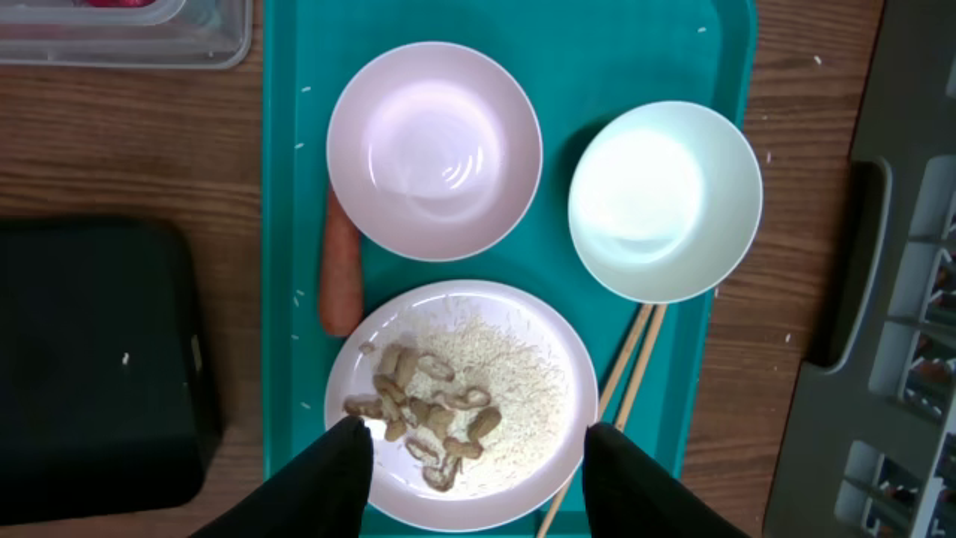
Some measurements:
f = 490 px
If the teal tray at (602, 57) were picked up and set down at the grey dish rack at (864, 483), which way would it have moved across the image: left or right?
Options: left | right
right
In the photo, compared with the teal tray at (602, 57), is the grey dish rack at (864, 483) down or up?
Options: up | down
down
